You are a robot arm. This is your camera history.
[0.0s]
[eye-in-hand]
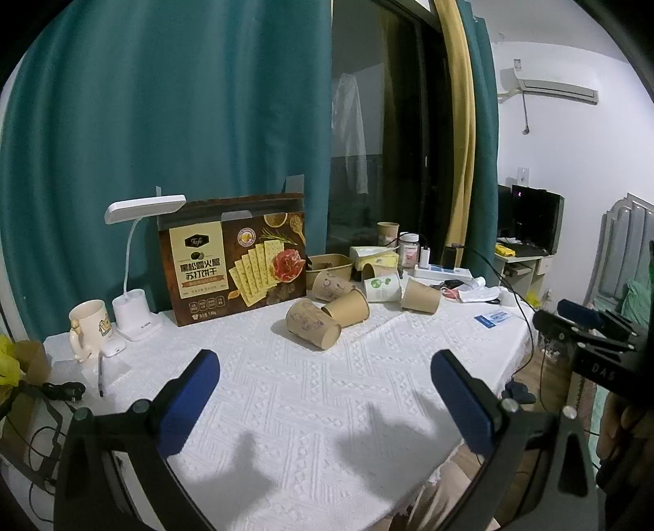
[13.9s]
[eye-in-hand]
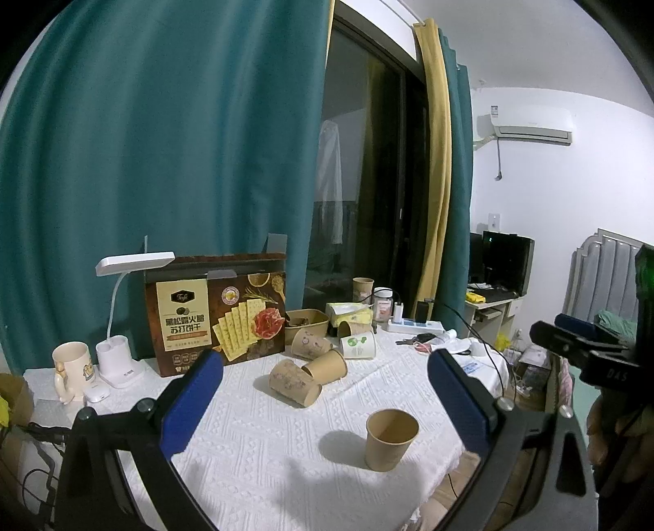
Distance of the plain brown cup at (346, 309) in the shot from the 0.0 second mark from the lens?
about 482mm
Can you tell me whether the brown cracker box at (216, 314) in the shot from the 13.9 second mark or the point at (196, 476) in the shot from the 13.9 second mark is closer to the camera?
the point at (196, 476) in the shot from the 13.9 second mark
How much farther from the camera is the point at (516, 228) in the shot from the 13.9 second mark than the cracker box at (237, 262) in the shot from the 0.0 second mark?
1143mm
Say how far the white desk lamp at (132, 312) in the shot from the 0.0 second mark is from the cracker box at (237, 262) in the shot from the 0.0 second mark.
about 269mm
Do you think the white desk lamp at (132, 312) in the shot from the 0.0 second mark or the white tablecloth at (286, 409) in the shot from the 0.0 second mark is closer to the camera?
the white tablecloth
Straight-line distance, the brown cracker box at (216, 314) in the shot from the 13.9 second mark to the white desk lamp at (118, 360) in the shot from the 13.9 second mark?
about 261mm
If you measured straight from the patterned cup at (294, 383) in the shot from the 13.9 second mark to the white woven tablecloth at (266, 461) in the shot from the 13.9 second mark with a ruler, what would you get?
about 161mm
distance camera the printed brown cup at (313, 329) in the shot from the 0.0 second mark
about 423mm
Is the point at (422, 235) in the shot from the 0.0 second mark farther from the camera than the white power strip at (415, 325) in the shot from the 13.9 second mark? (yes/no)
yes
